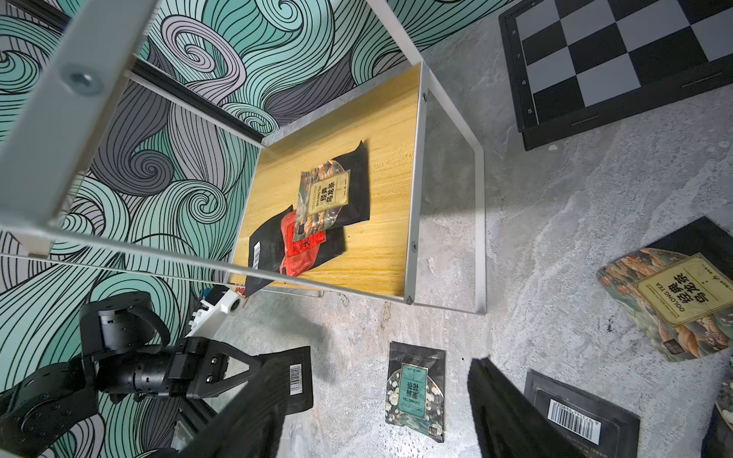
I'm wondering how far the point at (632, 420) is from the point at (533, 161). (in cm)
23.6 cm
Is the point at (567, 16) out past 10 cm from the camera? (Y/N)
Y
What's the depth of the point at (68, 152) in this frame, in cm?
6.8 cm
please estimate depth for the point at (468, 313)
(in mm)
301 mm
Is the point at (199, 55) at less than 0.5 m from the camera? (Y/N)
N
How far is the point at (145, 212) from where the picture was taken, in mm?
653 mm
